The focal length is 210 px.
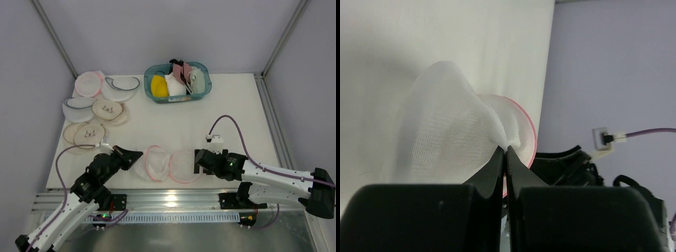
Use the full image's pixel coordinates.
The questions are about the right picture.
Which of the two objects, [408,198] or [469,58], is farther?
[469,58]

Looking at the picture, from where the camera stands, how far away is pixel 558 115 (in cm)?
86.6

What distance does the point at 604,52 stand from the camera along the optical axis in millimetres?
807

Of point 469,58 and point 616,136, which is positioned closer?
point 469,58

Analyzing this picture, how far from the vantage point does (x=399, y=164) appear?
0.527 feet

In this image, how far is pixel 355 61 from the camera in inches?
6.85

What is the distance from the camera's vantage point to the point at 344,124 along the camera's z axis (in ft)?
0.565

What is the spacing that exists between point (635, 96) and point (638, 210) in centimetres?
85.8

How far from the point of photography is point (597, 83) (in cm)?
81.0

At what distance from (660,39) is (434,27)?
823 mm

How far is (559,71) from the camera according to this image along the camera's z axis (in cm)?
87.4

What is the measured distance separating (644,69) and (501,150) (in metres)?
0.822

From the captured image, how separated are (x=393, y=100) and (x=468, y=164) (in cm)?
11.5

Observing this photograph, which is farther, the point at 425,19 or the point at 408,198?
the point at 425,19

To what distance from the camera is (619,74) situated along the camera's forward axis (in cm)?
77.9

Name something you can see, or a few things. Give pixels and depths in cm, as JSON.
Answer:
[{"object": "dome", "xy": [445, 131], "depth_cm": 16.3}]

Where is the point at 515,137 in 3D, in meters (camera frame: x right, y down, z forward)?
(0.005, 0.007, 0.152)

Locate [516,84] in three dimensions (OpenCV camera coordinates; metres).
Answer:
(0.020, -0.106, 0.510)
